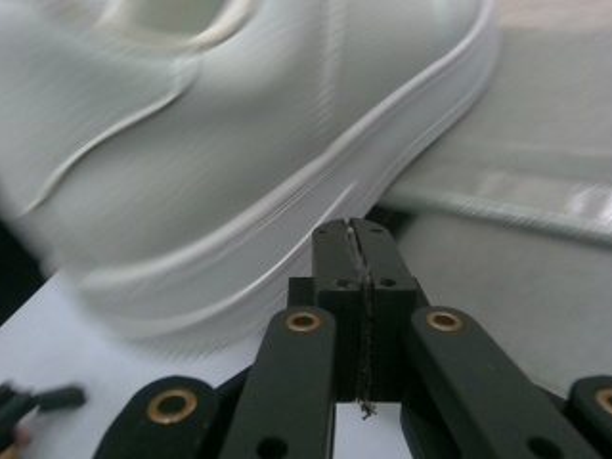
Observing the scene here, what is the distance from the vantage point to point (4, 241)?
113.1 centimetres

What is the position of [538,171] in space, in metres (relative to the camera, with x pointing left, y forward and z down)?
(-0.086, 0.151, -0.021)

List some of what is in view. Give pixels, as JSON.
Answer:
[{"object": "white sole", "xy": [276, 236]}]

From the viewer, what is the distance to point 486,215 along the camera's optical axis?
146 millimetres

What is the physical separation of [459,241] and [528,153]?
0.212 m

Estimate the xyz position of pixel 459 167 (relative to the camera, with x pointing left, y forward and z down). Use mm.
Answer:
(-62, 166, -25)

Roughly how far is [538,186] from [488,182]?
0.017m

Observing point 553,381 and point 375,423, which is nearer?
point 553,381

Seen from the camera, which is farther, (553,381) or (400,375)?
(553,381)

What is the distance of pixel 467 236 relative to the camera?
36.2 centimetres

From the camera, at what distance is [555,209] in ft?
0.449

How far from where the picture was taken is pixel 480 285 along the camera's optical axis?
327 mm

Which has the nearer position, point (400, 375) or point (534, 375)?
point (400, 375)

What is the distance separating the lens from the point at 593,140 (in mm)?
153

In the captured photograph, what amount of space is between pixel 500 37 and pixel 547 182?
11.6 cm

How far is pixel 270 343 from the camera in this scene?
65 millimetres

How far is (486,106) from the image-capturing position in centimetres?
18.7

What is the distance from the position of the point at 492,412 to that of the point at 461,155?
138 millimetres
